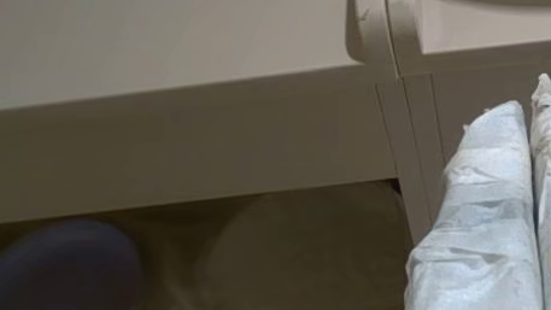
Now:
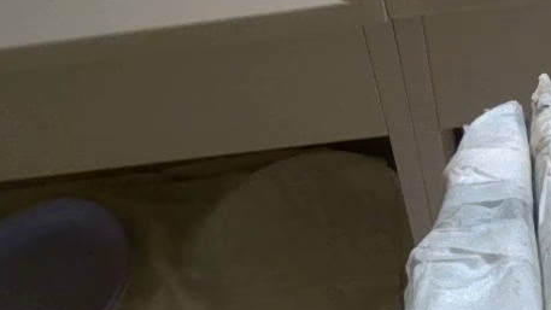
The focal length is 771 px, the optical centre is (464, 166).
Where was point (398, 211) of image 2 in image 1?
[403, 234]
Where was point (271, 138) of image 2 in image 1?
[287, 181]
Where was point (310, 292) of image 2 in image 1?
out of view
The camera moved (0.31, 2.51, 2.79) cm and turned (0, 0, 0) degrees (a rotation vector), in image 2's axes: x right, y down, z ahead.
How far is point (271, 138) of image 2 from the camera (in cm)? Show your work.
Same point in image 1: (287, 181)
Lens distortion: small
Without the rotation = (287, 181) rotated by (0, 0, 0) degrees = (287, 181)
Shift in y = 181 - 138 = 43 px
Pixels from centre = 181 - 166 = 15 px
Depth = (focal length * move down - pixels from centre * move ahead) / shift = (771 * 2.51 - 15 * 2.79) / 43 = (1935.21 - 41.85) / 43 = 1893.36 / 43 = 44.0 cm
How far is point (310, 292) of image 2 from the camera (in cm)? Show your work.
Same point in image 1: out of view, so can't triangulate
Depth by eye: about 75.1 cm
